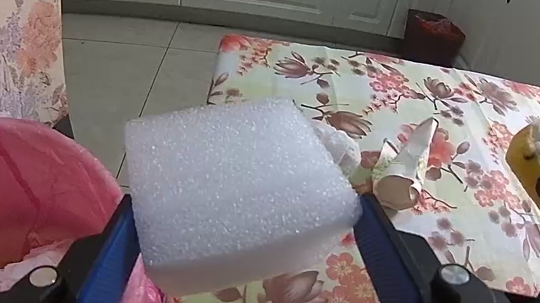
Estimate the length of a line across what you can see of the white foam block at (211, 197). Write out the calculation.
True size ≈ 6.8 cm
Edge pixels: (134, 212), (341, 173)
Size in pixels = √((341 - 134)² + (212 - 173)²) = 211 px
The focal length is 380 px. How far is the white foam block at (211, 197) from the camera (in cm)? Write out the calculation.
Depth = focal length × true size / size in pixels = 380 × 6.8 / 211 = 12.2 cm
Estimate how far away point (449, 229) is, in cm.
31.5
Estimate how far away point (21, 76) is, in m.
0.494
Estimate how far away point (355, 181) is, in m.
0.354
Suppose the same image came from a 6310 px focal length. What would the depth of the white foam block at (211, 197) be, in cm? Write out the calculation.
Depth = focal length × true size / size in pixels = 6310 × 6.8 / 211 = 203.4 cm
